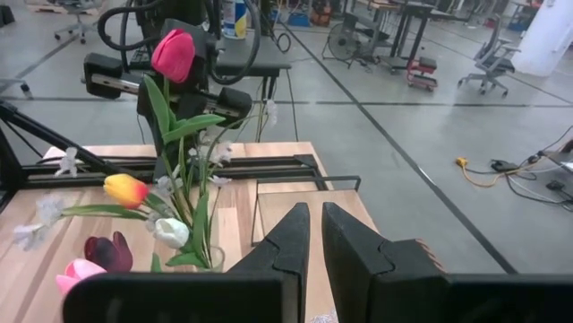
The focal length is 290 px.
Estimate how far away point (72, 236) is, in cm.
58.8
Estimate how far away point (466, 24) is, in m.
4.85
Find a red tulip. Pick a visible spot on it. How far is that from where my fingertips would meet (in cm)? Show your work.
Where the fingertips would meet: at (315, 212), depth ~ 10.9 cm
Red tulip: at (172, 54), depth ~ 27.1 cm
Forward = object depth - fingertip depth = 27.1 - 10.9 = 16.2 cm
Right of the fingertips ~ -11.8 cm
Down from the fingertips ~ -12.0 cm
Total distance = sqrt(forward**2 + right**2 + down**2) = sqrt(16.2**2 + (-11.8)**2 + (-12.0)**2) = 23.4 cm
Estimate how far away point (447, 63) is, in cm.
497.5
